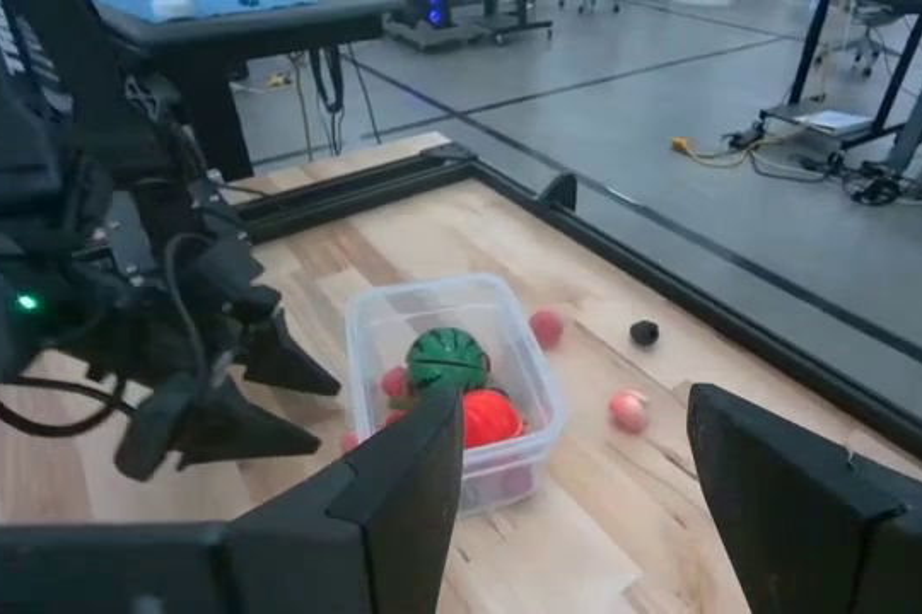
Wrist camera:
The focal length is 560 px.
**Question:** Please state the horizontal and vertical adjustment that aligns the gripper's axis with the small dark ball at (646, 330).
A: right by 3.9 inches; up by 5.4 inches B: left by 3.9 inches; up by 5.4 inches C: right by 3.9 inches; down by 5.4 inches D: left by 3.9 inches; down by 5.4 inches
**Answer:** C

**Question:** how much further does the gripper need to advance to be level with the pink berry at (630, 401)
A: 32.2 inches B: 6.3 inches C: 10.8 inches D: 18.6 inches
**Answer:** C

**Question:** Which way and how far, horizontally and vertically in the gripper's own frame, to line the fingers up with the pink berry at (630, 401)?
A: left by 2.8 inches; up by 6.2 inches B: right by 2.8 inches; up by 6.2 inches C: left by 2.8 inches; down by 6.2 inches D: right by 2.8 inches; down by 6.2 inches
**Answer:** D

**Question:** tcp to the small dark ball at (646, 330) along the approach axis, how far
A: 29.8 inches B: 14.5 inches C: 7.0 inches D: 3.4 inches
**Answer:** B

